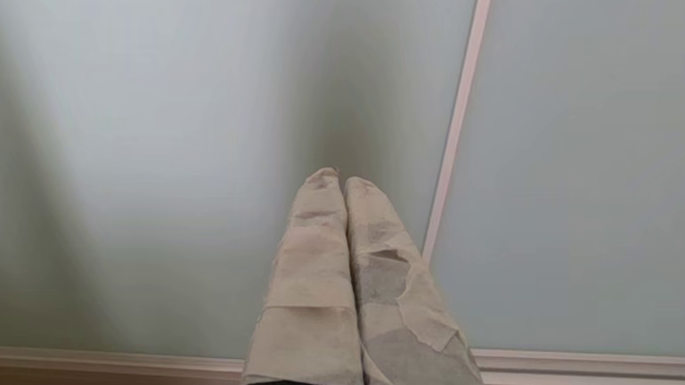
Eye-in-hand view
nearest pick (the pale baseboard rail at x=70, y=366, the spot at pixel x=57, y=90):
the spot at pixel x=57, y=90
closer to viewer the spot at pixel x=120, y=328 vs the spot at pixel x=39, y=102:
the spot at pixel x=39, y=102
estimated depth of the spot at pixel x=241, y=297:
74.8 centimetres
